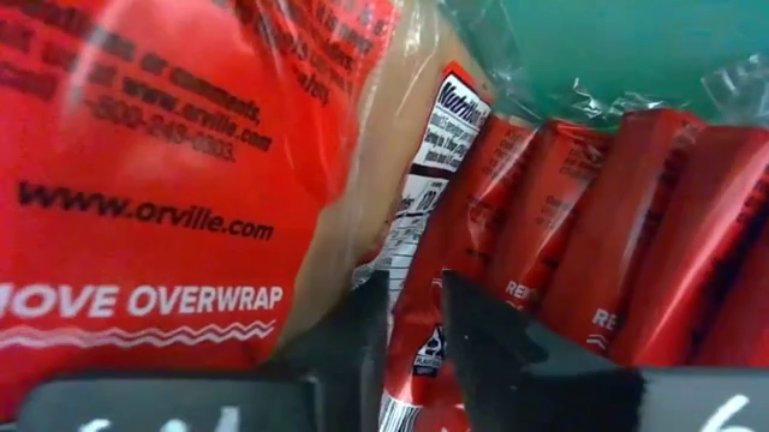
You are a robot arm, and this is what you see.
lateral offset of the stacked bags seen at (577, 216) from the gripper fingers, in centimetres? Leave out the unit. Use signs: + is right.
4.1
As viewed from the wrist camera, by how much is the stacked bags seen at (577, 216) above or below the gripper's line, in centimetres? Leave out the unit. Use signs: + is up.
2.0
